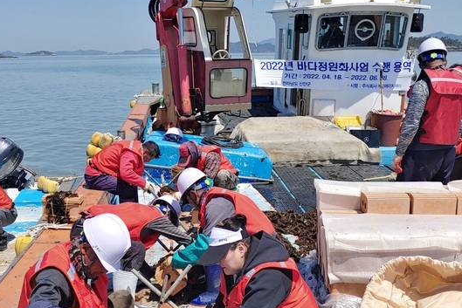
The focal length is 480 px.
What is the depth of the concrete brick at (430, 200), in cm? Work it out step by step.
Edges: (410, 202), (457, 202)
Actual span ≈ 37.3 cm
Span in the image = 457 − 410 = 47 px
Distance = focal length × actual span ÷ span in the image = 480 × 37.3 ÷ 47 = 380.9 cm
